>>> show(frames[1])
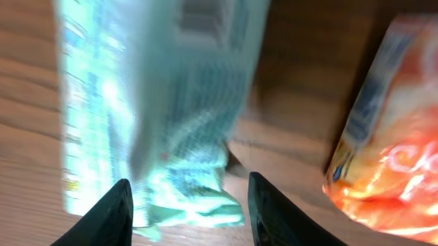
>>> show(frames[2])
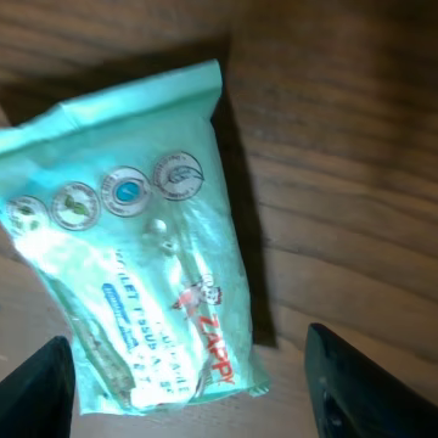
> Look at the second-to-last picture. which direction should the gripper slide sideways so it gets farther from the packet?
Left.
